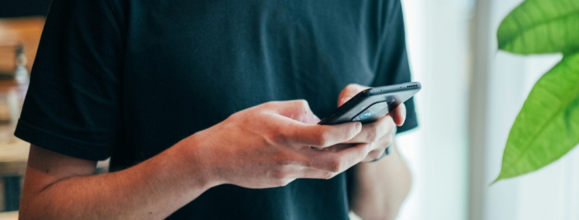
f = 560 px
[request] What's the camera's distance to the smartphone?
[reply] 556 mm
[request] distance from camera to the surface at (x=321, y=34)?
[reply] 828 mm
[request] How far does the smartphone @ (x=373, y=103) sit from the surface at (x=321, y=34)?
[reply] 294 mm
